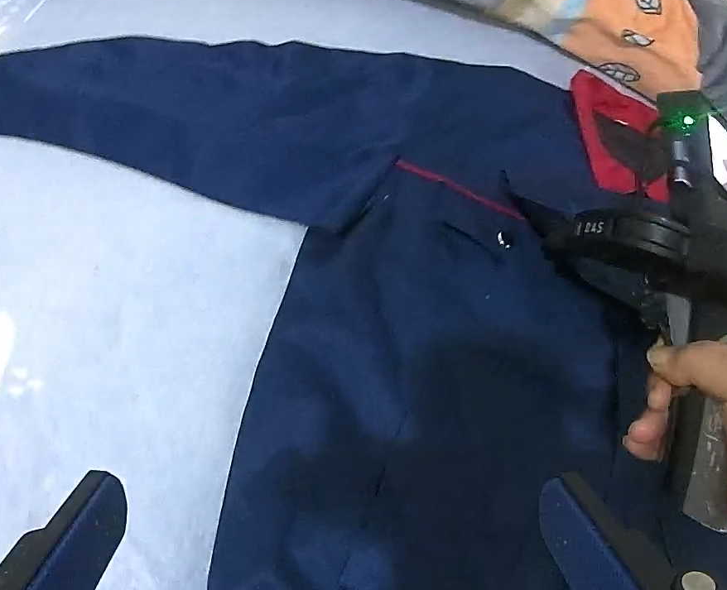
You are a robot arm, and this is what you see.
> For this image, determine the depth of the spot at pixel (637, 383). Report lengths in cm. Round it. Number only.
35
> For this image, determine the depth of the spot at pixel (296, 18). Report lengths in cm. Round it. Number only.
49
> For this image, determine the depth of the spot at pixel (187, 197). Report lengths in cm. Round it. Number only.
37
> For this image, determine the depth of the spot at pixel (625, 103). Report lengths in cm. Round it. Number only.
51
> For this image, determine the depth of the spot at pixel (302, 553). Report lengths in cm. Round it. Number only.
26
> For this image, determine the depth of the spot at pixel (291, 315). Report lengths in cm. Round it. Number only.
33
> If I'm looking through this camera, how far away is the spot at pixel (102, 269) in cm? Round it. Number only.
34
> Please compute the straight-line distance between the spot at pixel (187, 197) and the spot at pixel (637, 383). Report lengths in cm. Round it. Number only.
38
